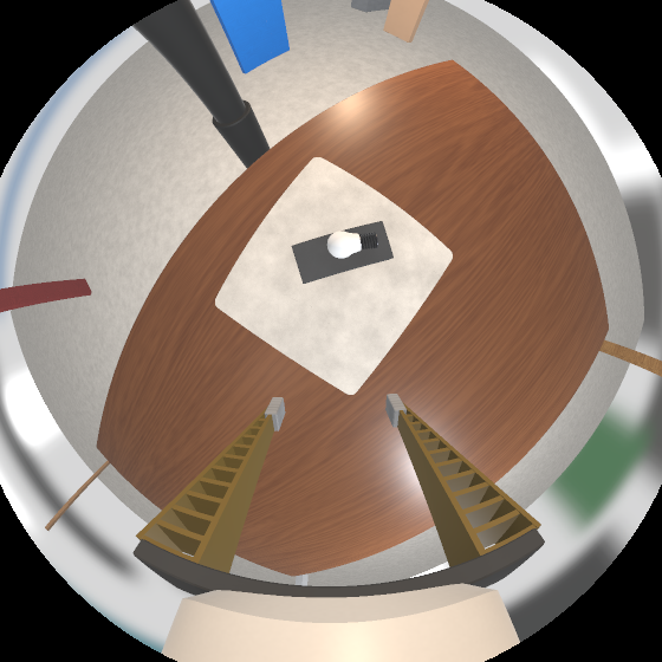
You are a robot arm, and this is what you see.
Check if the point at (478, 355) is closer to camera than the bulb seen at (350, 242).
No

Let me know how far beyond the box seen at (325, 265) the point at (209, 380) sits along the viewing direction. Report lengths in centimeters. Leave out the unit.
8.0

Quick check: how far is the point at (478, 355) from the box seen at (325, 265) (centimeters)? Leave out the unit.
37.3

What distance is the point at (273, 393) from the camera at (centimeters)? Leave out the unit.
43.2

